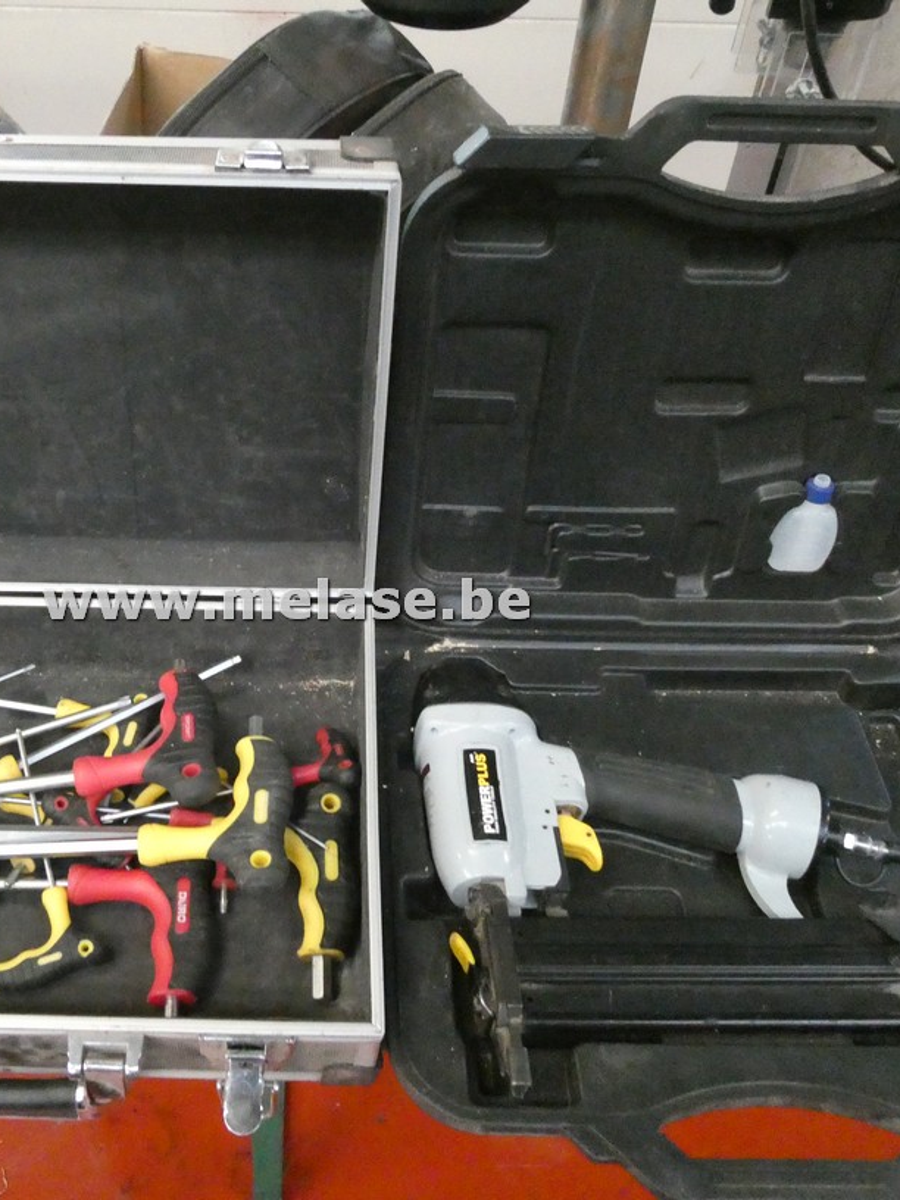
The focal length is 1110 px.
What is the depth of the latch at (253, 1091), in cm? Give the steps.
Endpoints: (249, 1045), (249, 1137)
Actual size ≈ 4.8 cm
Size in the image = 1137 - 1045 = 92 px
Depth = focal length * actual size / size in the image = 1110 * 4.8 / 92 = 57.9 cm
